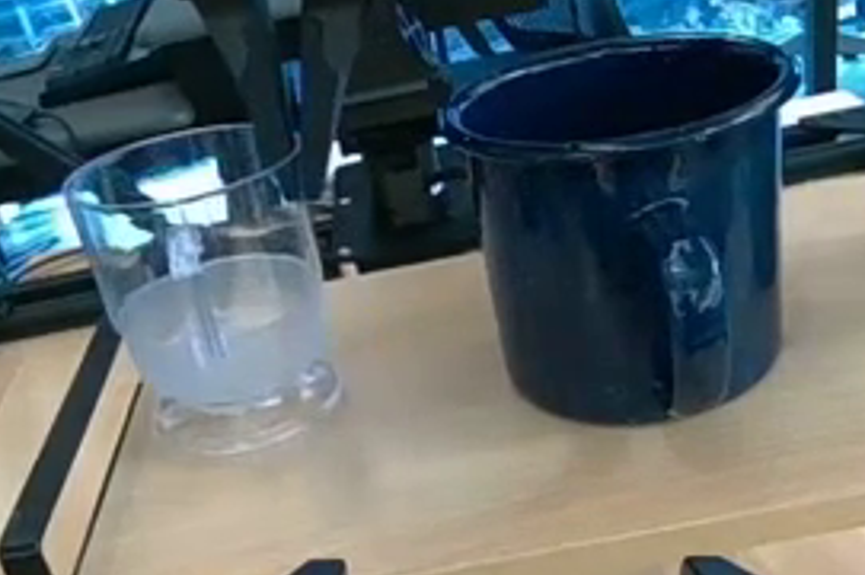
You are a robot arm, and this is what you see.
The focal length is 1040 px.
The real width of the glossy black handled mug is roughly 8.2 cm.
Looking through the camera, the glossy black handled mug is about 26.2 cm away.
